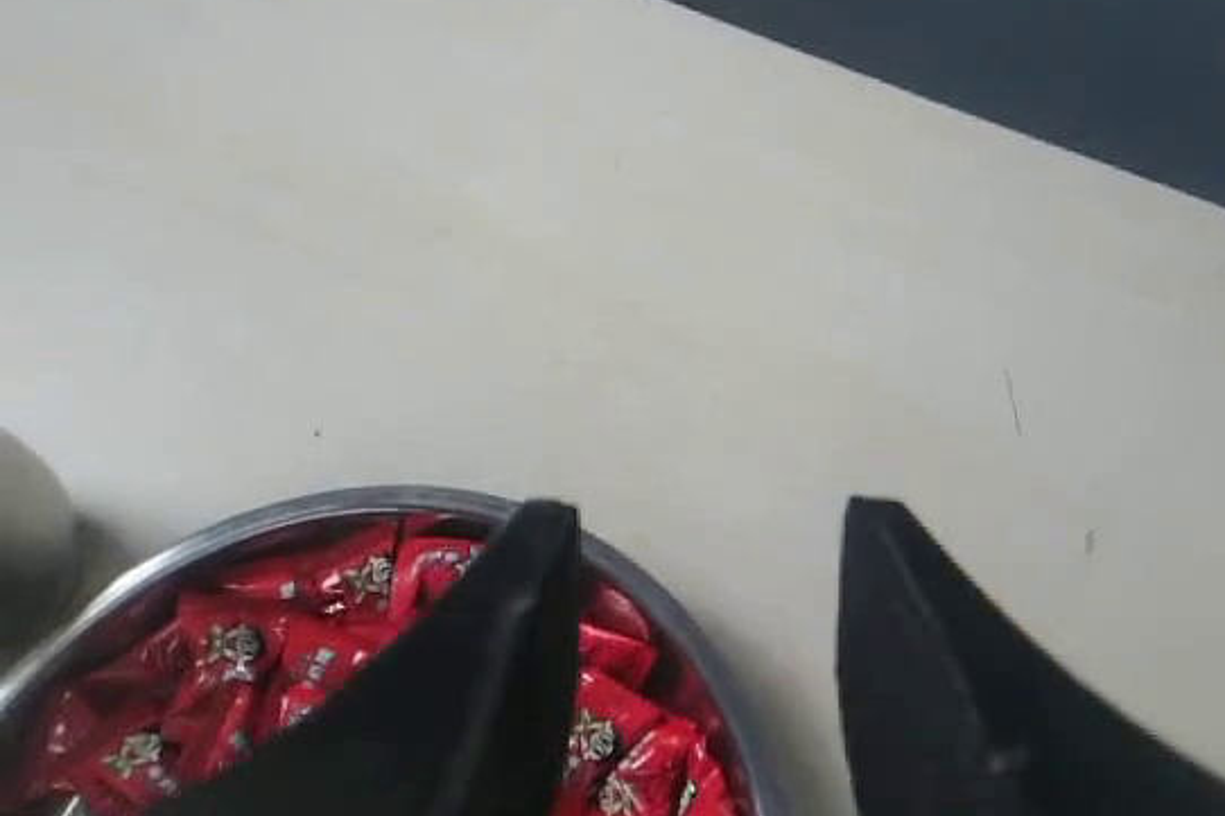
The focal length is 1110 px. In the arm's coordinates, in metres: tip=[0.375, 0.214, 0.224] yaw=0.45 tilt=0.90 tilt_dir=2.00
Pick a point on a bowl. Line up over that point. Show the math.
Bowl: at (694, 683)
Where the gripper would land: (675, 812)
Offset right in the picture ~ 0.005 m
Offset up in the picture ~ 0.033 m
Picture right, in the arm's axes = (cos(yaw), sin(yaw)) = (cos(0.45), sin(0.45)) = (0.900, 0.435)
Picture up, in the arm's axes = (-sin(yaw), cos(yaw)) = (-0.435, 0.900)
Move = offset right * picture right + offset up * picture up = 0.005 * (0.900, 0.435) + 0.033 * (-0.435, 0.900) = (-0.010, 0.032) m
New position = tip + move = (0.375, 0.214) + (-0.010, 0.032) = (0.365, 0.246) m
Distance to move = sqrt((-0.010)**2 + 0.032**2) = 0.034 m
Lined up already (within 0.02 m)? 0.034 >= 0.02, so no
